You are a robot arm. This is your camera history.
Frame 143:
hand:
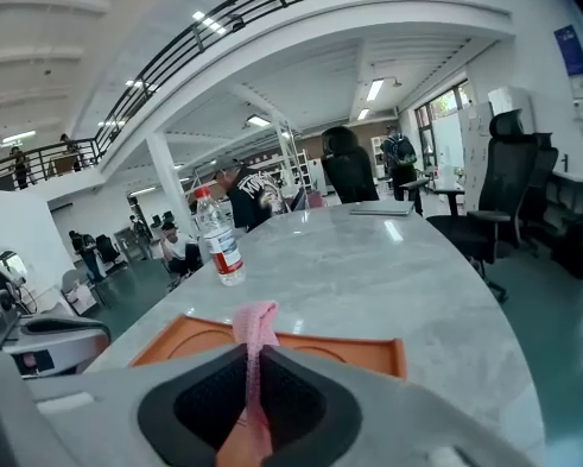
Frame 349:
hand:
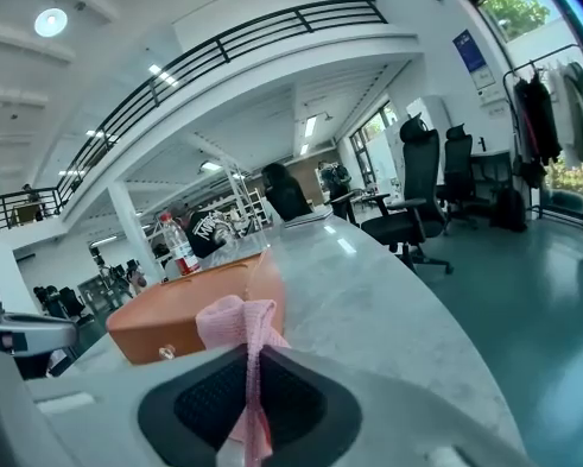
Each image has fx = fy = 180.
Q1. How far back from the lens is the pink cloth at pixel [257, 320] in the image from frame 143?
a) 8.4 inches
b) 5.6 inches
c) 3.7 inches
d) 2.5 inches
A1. c)

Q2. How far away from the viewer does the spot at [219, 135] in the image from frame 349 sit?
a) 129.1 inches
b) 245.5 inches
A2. a)

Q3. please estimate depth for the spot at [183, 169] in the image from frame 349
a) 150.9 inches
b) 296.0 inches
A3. a)

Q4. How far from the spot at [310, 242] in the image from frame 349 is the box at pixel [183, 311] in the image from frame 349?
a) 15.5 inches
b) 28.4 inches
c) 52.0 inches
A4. a)

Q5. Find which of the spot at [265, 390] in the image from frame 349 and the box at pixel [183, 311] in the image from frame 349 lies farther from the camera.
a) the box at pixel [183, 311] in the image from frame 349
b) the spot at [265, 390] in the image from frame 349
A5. a)

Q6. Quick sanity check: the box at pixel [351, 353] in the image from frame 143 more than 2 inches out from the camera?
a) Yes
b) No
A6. a)

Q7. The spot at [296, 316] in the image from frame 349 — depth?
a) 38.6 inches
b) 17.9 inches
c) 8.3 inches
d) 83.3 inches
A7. c)

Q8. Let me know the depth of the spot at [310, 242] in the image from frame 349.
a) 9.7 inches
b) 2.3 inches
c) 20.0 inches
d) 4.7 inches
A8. c)

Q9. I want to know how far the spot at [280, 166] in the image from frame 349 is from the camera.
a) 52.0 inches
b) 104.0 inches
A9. a)

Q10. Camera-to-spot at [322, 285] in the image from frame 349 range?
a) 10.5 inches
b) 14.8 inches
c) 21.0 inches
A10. a)

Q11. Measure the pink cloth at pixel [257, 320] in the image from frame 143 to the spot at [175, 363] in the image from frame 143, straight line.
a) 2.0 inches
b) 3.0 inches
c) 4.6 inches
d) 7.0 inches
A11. a)

